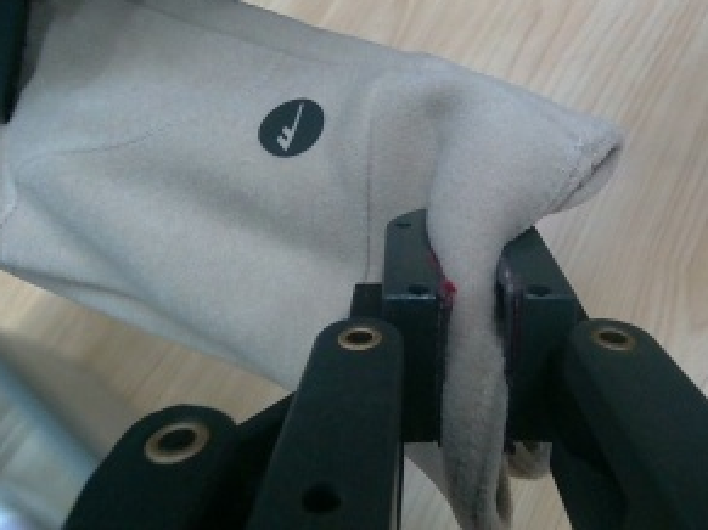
Is the round black logo wider than 3 cm in width? Answer in JSON.

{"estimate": false}

Tell me which way the glove should move sideways to be centred in the frame. Answer in JSON.

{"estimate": "right"}

How must the glove at x=222, y=142 translate in the camera frame (left/right, up/down, forward/back) to arrive where the round black logo at x=293, y=122 is? [centimetres] Count right and up and forward as positive. Answer in JSON.

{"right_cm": 1.9, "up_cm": 0.5, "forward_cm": -0.1}

